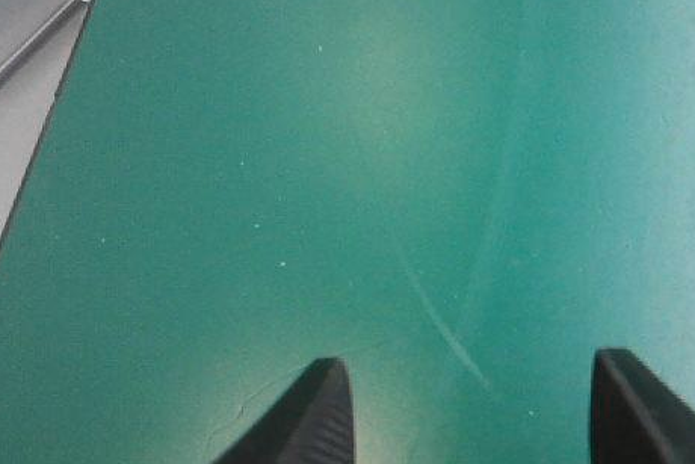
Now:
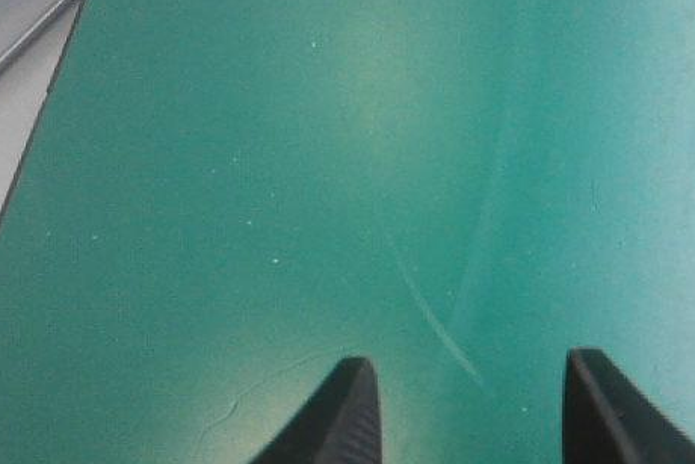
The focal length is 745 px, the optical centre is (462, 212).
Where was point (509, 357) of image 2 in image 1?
[516, 360]
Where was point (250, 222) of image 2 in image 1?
[256, 225]
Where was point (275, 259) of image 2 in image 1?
[282, 262]
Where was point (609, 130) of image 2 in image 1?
[615, 133]
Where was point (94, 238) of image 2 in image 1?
[100, 241]
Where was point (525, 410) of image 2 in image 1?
[532, 413]
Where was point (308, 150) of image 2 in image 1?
[315, 153]
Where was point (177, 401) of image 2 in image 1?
[184, 404]
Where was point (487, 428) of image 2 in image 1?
[494, 431]
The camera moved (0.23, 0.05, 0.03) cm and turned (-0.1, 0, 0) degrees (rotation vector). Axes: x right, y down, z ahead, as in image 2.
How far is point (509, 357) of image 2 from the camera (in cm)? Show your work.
Match in image 1: (516, 360)
Lens distortion: small
Without the rotation = (516, 360) rotated by (0.1, 0, 0) degrees = (516, 359)
Disparity in x = 516 - 509 = 7 px, too small to triangulate
Estimated depth ≈ 24.9 cm
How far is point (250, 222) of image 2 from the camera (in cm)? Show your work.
Match in image 1: (256, 225)
Lens distortion: small
Without the rotation = (256, 225) rotated by (0.1, 0, 0) degrees = (256, 224)
Disparity in x = 256 - 250 = 6 px, too small to triangulate
Estimated depth ≈ 28.6 cm
